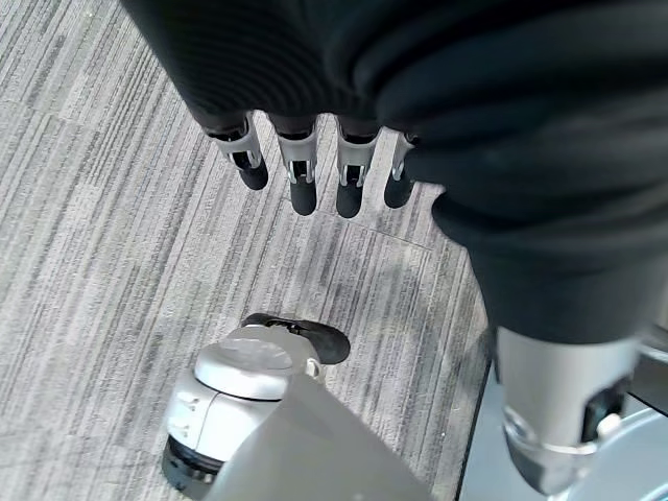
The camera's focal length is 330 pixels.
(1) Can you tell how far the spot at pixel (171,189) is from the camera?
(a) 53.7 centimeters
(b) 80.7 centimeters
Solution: (a) 53.7 centimeters
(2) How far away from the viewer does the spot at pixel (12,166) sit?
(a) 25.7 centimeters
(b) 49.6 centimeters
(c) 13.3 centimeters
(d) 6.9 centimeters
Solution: (b) 49.6 centimeters
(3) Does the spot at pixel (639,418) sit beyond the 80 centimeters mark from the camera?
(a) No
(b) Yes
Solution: (a) No
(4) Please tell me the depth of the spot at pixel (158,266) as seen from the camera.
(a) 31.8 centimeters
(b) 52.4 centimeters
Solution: (b) 52.4 centimeters
